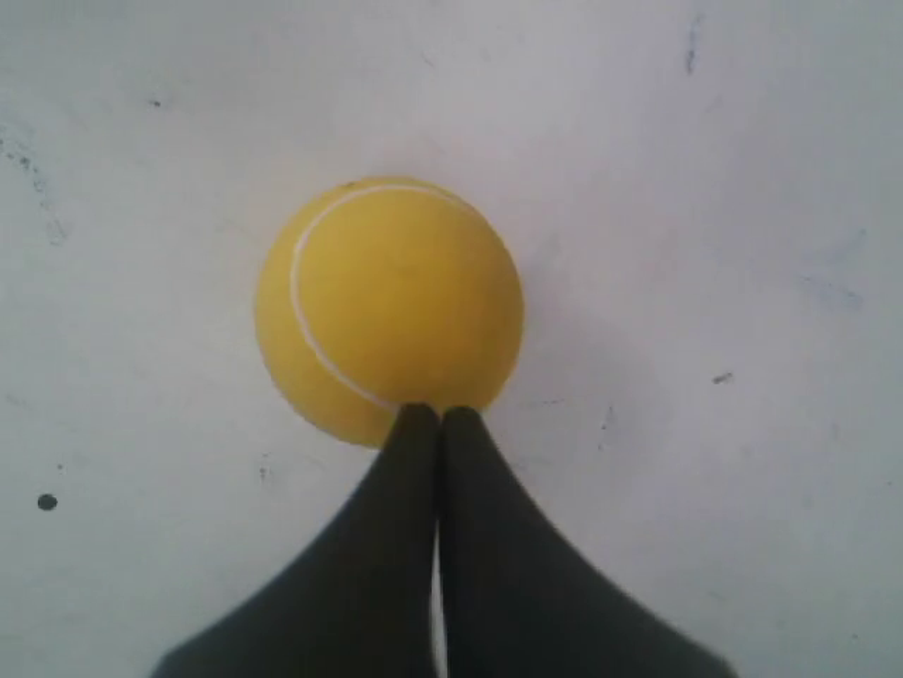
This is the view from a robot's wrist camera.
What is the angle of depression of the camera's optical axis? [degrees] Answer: approx. 68 degrees
